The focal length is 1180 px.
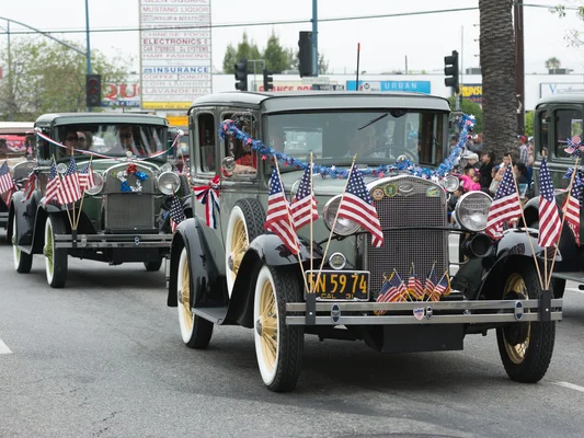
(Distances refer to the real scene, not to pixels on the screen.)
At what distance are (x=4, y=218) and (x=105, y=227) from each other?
7226 mm

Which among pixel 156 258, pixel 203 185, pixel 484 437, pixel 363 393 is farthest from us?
pixel 156 258

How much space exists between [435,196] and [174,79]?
56684mm

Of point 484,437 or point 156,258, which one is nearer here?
point 484,437

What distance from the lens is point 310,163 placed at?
7609 millimetres

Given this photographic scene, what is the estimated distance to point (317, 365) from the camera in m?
8.87

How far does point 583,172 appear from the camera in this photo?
11.7m

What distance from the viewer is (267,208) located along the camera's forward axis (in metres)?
8.30

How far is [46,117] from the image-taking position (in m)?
16.2

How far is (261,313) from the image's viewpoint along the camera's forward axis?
26.5ft

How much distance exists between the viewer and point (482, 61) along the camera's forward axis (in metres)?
21.4

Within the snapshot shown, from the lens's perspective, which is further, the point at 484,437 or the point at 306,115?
the point at 306,115

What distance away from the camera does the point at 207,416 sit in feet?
23.0

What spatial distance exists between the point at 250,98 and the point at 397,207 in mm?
1728

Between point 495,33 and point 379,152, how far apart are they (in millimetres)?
12904

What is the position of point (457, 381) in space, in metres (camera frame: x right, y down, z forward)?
(1.14, 1.12, 8.14)

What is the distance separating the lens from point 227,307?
8823mm

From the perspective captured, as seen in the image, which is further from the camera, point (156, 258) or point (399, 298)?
point (156, 258)

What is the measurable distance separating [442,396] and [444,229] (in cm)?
109

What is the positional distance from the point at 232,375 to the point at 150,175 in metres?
6.52

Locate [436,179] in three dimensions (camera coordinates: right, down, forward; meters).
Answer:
(1.01, -0.28, 8.24)

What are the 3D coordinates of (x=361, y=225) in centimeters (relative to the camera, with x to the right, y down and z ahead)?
(43, 4, 744)

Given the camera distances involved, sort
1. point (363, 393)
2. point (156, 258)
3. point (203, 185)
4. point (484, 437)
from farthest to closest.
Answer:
point (156, 258)
point (203, 185)
point (363, 393)
point (484, 437)
